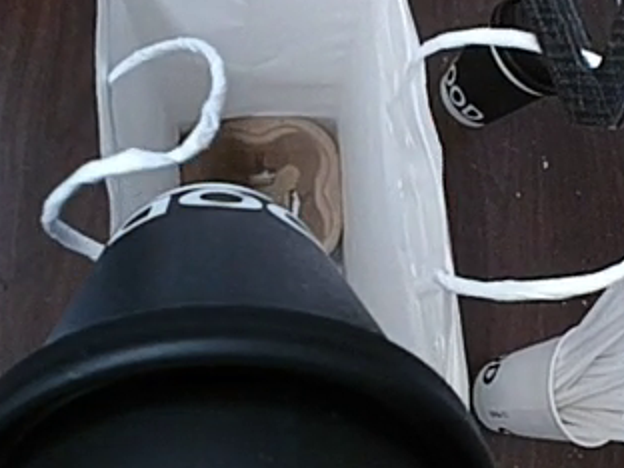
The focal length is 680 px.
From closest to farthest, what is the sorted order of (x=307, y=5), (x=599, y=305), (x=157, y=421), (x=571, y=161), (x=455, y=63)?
(x=157, y=421) < (x=307, y=5) < (x=599, y=305) < (x=455, y=63) < (x=571, y=161)

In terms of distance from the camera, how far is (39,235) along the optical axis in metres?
0.438

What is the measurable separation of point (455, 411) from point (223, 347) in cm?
3.2

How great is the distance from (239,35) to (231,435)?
226 millimetres

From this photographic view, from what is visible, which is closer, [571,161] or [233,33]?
[233,33]

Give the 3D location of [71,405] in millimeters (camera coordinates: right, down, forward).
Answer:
(-29, 21, 76)

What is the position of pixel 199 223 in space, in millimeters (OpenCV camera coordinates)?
(-23, -2, 135)

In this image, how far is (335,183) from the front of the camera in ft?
1.477

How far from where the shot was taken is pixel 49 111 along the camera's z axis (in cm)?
46.3

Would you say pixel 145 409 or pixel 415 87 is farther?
pixel 415 87

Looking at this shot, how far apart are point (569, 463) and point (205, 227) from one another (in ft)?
1.787

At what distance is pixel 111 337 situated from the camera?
77mm

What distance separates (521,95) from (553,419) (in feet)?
0.848

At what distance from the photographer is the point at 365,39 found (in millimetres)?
277

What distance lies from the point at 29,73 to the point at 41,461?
1.491ft

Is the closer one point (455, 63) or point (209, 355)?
point (209, 355)

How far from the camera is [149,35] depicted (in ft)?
0.834

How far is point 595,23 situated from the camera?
0.751 meters

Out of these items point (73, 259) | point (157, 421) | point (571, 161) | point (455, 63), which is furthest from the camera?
point (571, 161)

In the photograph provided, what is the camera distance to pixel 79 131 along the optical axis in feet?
1.539

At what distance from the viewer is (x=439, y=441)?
3.39 inches

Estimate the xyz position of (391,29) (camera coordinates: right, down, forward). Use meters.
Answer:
(0.032, -0.079, 0.256)

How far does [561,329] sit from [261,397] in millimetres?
576
